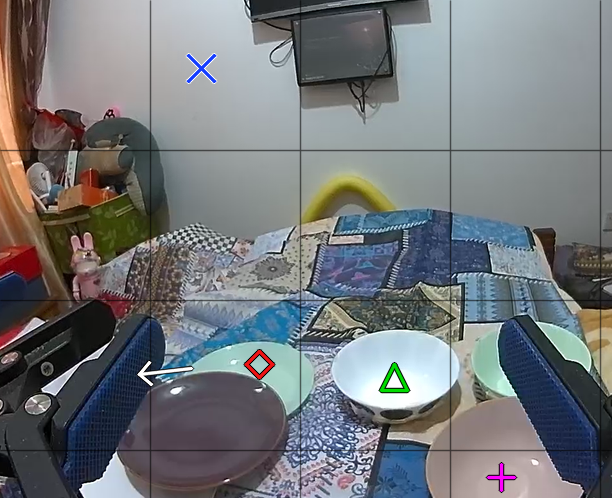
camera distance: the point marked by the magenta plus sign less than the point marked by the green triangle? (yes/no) yes
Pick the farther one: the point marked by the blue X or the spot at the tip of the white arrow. the point marked by the blue X
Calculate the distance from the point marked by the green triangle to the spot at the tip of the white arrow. about 408 mm
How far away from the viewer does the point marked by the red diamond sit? about 529 mm
